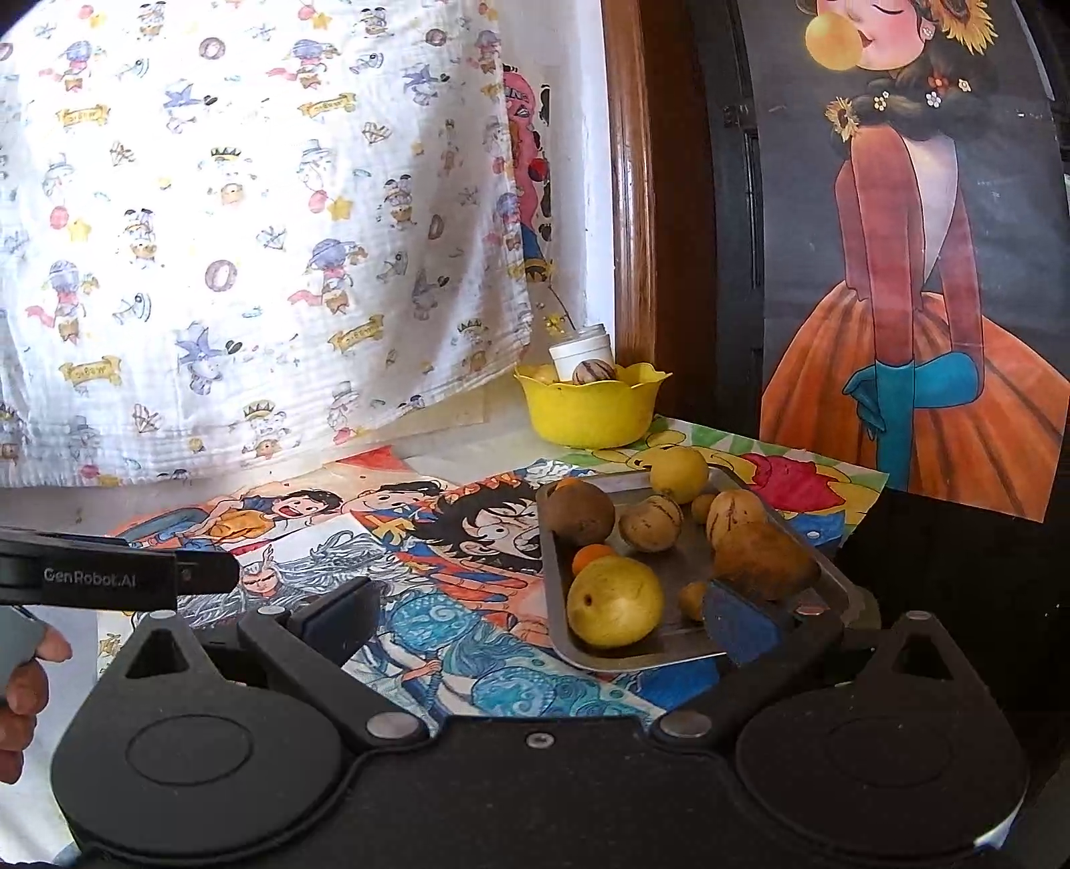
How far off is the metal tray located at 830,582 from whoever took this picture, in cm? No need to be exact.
30
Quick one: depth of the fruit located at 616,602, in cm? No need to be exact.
26
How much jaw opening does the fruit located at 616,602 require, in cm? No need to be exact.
6
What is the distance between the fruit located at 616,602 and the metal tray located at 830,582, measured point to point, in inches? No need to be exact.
6
